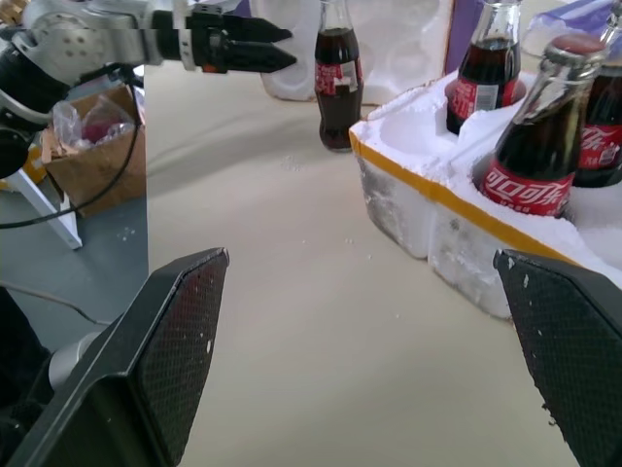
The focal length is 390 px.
Query: What is the Euclidean distance between the point at (494, 238) and the point at (103, 335)? (in mm) Tell me briefly.
Result: ~230 millimetres
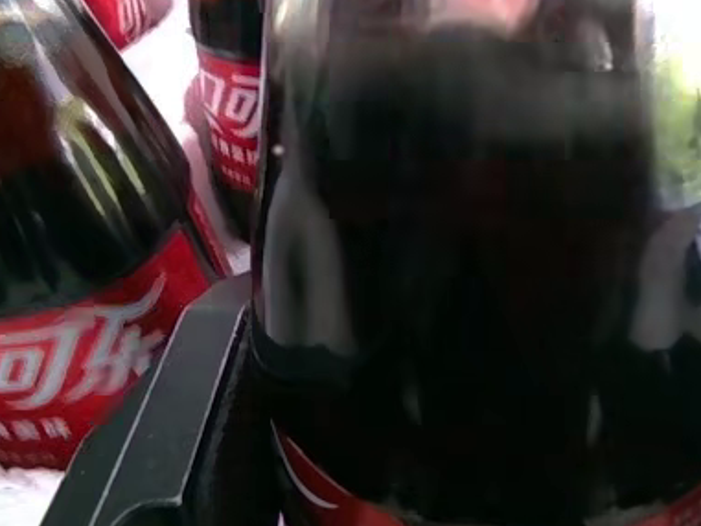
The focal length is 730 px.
Query: What is the Euclidean distance between the point at (4, 394) and the point at (122, 129)? (in mm) Tell me briefly.
Result: ~44 millimetres
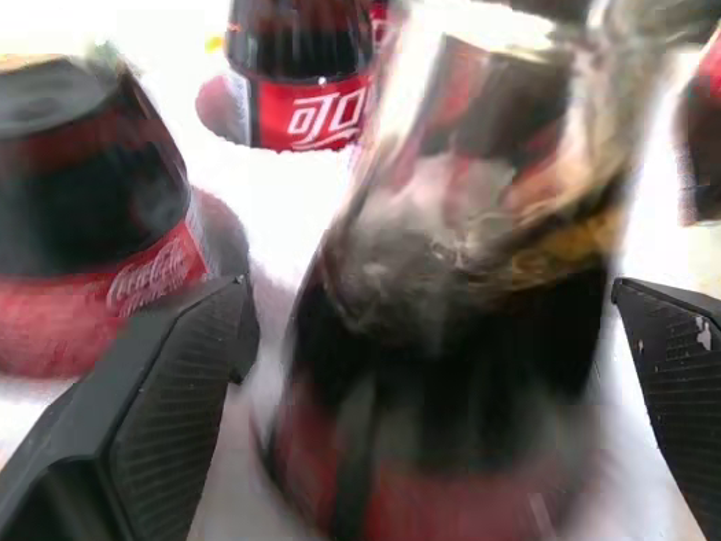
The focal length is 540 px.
Query: What is the Euclidean distance between the point at (116, 203) and the point at (326, 61)? (in mm) Tell me briefly.
Result: ~99 millimetres
